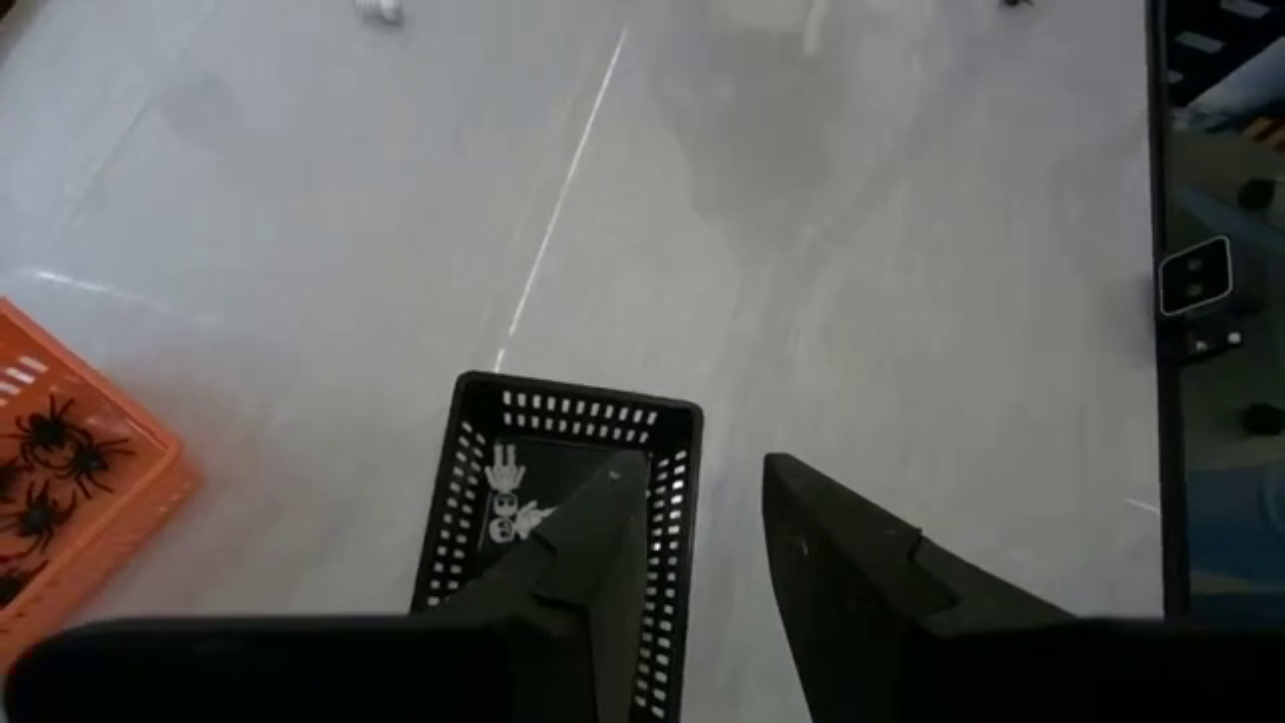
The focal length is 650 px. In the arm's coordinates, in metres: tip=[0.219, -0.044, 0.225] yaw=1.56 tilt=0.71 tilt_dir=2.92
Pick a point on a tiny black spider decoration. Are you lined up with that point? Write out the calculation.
Tiny black spider decoration: at (47, 430)
Going straight down, the gripper lands at: (588, 561)
Gap right in the image ≈ -0.254 m
Gap up in the image ≈ 0.055 m
Image right, in the arm's axes = (cos(yaw), sin(yaw)) = (cos(1.56), sin(1.56)) = (0.011, 1.000)
Image up, in the arm's axes = (-sin(yaw), cos(yaw)) = (-1.000, 0.011)
Move = gap right × image right + gap up × image up = -0.254 × (0.011, 1.000) + 0.055 × (-1.000, 0.011) = (-0.058, -0.253) m
New position = tip + move = (0.219, -0.044) + (-0.058, -0.253) = (0.161, -0.297) m
Length of the move = √((-0.058)² + (-0.253)²) = 0.260 m
Lined up (within 0.02 m)? 0.260 ≥ 0.02, so no
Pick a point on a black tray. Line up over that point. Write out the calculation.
Black tray: at (569, 424)
Going straight down, the gripper lands at: (588, 561)
Gap right in the image ≈ -0.014 m
Gap up in the image ≈ 0.064 m
Image right, in the arm's axes = (cos(yaw), sin(yaw)) = (cos(1.56), sin(1.56)) = (0.011, 1.000)
Image up, in the arm's axes = (-sin(yaw), cos(yaw)) = (-1.000, 0.011)
Move = gap right × image right + gap up × image up = -0.014 × (0.011, 1.000) + 0.064 × (-1.000, 0.011) = (-0.064, -0.013) m
New position = tip + move = (0.219, -0.044) + (-0.064, -0.013) = (0.155, -0.057) m
Length of the move = √((-0.064)² + (-0.013)²) = 0.065 m
Lined up to begin with (within 0.02 m)? 0.065 ≥ 0.02, so no
